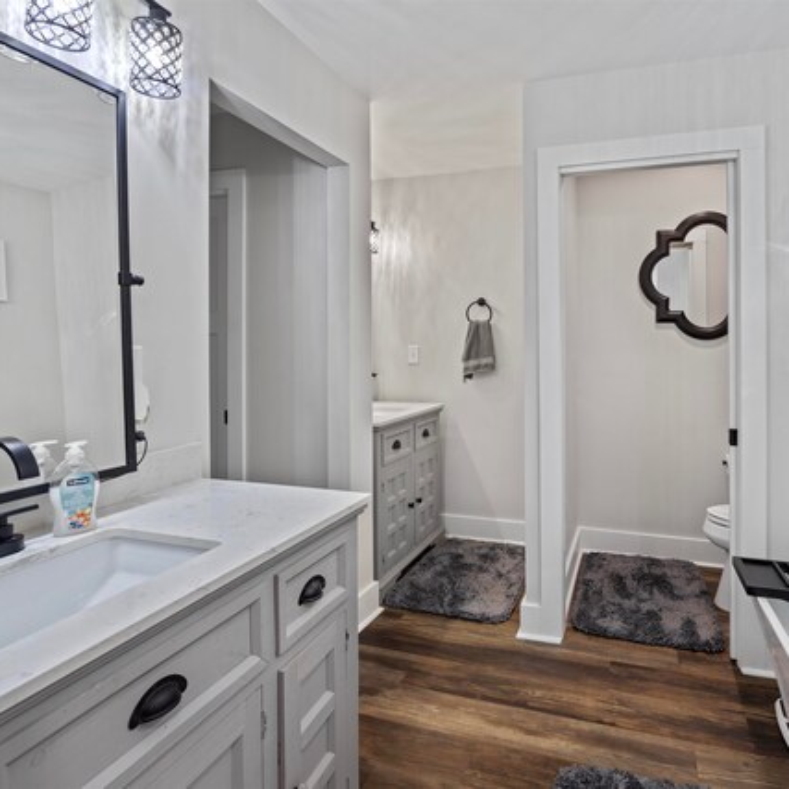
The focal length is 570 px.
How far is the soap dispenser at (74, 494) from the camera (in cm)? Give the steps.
Edges: (70, 442), (81, 533)
True span ≈ 19.3 cm
Span in pixels = √((81 − 70)² + (533 − 442)²) = 92 px
Distance = focal length × true span / span in pixels = 570 × 19.3 / 92 = 119.6 cm
